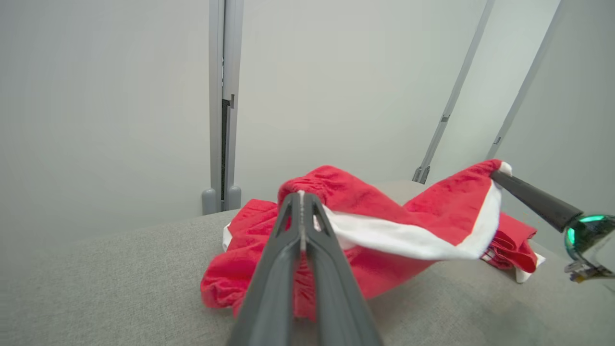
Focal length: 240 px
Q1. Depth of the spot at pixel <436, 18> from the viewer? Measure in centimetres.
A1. 83.0 centimetres

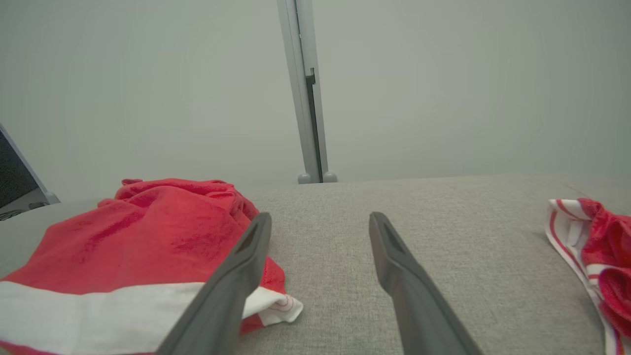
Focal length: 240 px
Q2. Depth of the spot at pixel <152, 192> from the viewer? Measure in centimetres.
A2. 18.0 centimetres

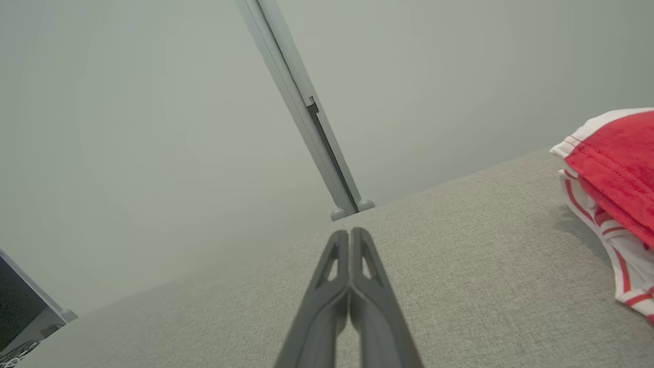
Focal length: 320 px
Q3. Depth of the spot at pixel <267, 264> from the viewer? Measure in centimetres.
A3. 40.3 centimetres

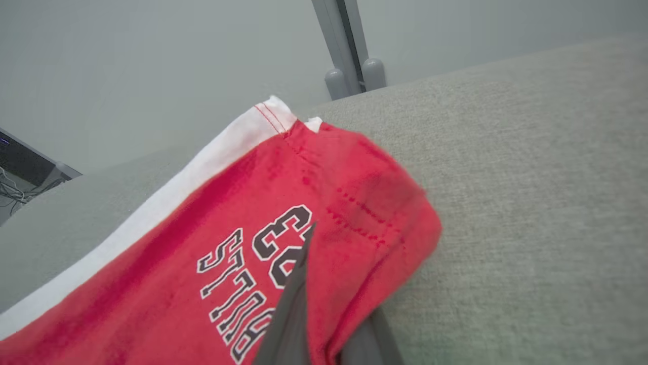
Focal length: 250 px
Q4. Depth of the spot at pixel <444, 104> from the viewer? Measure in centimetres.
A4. 14.6 centimetres

